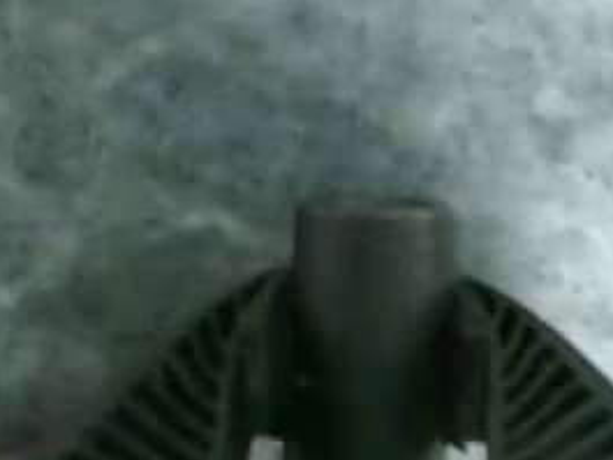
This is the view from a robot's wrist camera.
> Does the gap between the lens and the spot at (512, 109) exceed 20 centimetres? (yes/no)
No
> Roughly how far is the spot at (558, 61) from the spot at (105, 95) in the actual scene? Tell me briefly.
Around 5.8 centimetres, point to point.
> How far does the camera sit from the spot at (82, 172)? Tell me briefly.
Roughly 13.6 centimetres from the viewpoint.
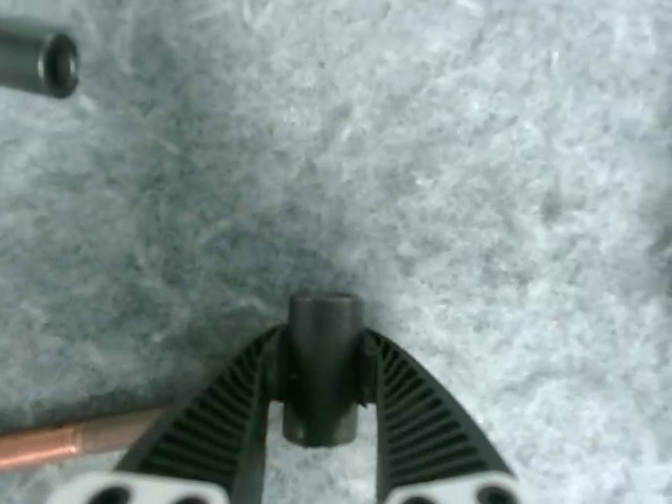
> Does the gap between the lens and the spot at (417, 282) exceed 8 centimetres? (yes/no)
Yes
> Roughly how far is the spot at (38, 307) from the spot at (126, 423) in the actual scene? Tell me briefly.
Around 4.1 centimetres, point to point.
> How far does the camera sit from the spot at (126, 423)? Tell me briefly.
Roughly 12.2 centimetres from the viewpoint.
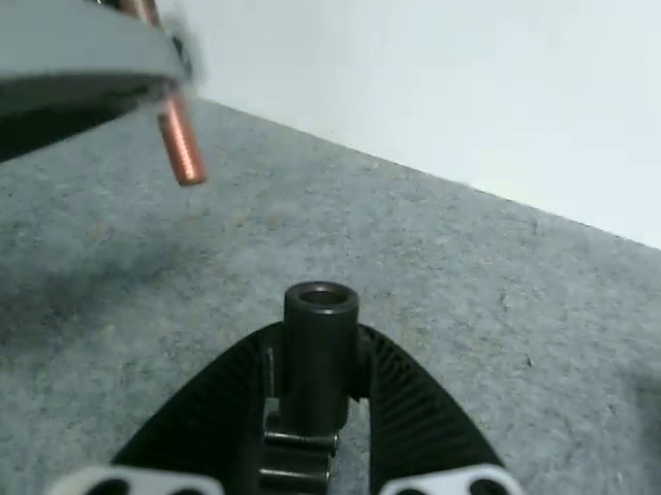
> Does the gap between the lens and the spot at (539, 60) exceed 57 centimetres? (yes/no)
No
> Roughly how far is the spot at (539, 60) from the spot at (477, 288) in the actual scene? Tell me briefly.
Around 20.6 centimetres, point to point.
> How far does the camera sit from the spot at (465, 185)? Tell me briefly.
Roughly 47.2 centimetres from the viewpoint.
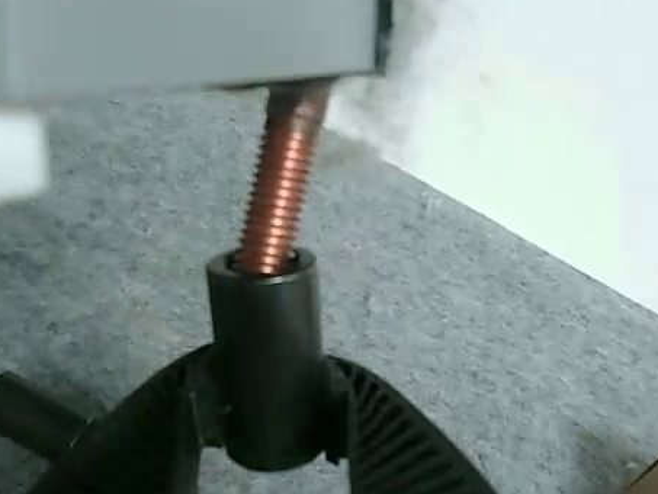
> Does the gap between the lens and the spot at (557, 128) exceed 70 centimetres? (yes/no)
No
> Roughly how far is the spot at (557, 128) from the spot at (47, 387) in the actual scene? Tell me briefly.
Around 32.9 centimetres, point to point.
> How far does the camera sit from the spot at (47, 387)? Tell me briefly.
Roughly 22.3 centimetres from the viewpoint.
